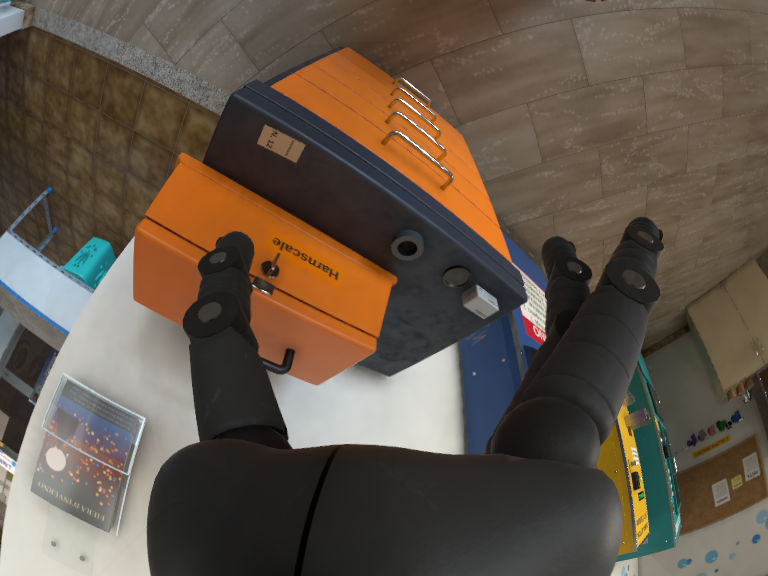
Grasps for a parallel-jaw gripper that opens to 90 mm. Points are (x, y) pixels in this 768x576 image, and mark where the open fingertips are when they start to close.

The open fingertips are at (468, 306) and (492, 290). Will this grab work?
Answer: Yes

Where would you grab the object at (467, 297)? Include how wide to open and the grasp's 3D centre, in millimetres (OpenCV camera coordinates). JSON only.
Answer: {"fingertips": [[458, 296], [499, 300]], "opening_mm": 80, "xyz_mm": [172, 19, 549]}

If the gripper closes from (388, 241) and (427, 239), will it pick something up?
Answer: Yes

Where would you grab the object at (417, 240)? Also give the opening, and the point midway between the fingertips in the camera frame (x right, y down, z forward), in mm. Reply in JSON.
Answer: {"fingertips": [[388, 229], [425, 255]], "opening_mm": 75, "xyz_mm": [36, -68, 469]}

